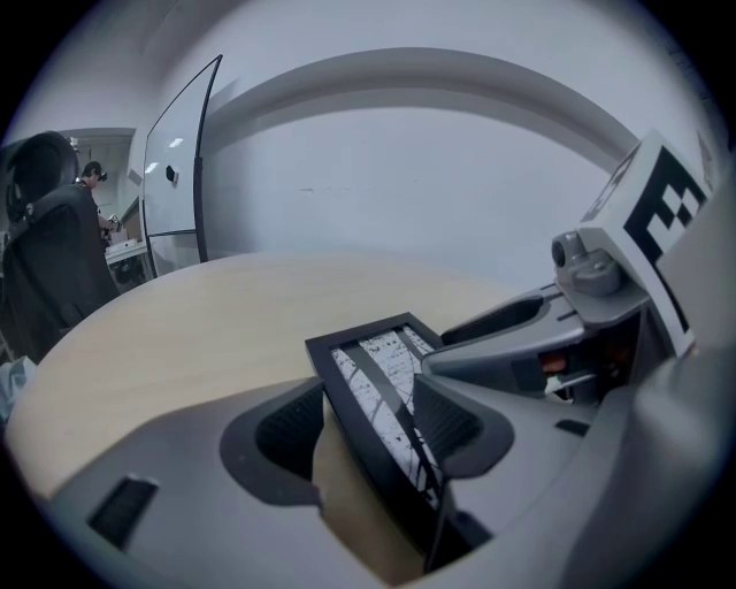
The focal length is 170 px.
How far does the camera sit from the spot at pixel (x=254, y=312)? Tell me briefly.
Somewhere near 0.244 m.
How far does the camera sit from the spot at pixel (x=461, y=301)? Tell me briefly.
Somewhere near 0.343 m.
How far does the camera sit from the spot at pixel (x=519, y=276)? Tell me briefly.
Somewhere near 0.572 m.
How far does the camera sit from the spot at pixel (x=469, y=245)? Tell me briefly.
Somewhere near 0.597 m.
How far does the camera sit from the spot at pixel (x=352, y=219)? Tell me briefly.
Somewhere near 0.696 m.
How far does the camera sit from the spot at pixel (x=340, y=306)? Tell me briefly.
Somewhere near 0.281 m.
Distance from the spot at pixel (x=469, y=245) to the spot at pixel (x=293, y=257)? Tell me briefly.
Around 0.644 m, point to point.
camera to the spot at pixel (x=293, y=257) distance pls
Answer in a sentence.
That's 0.548 m.
